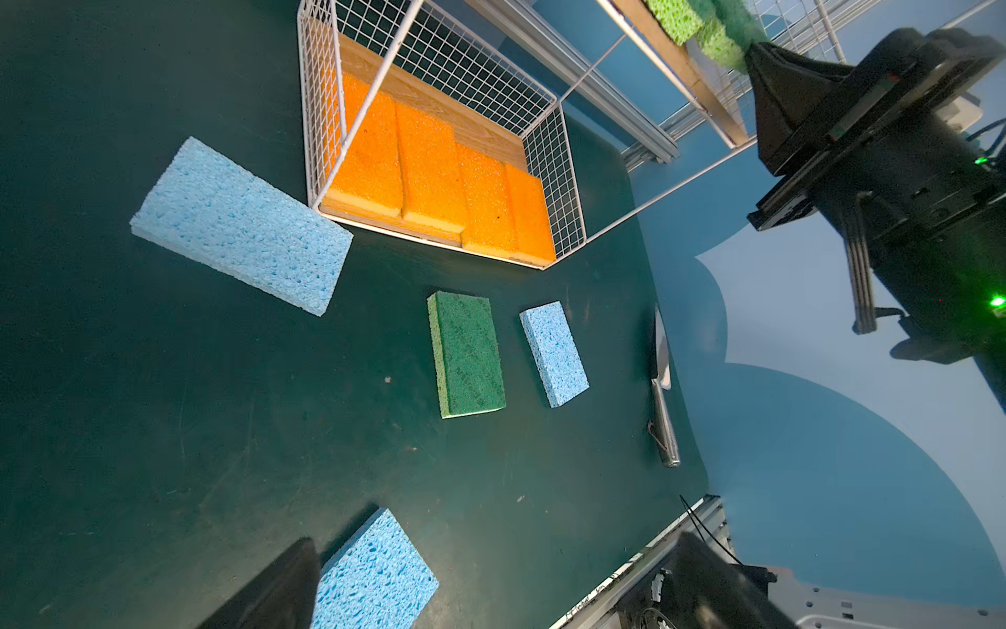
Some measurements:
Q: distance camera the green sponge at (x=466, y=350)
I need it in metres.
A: It's about 0.348 m away.
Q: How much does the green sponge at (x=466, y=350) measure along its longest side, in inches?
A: Roughly 4.4 in.
